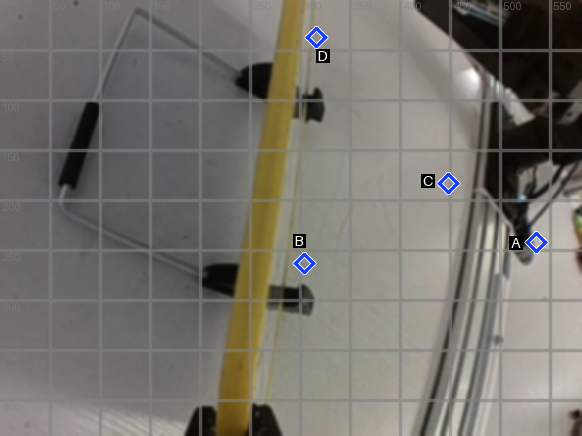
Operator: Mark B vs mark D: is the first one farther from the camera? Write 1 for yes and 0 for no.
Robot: 0
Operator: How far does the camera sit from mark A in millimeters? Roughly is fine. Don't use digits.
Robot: Six hundred fifty-nine millimetres.
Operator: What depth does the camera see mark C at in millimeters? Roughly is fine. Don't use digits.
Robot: Five hundred thirty millimetres.
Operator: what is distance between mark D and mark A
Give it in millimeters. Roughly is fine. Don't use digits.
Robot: Four hundred sixty millimetres.
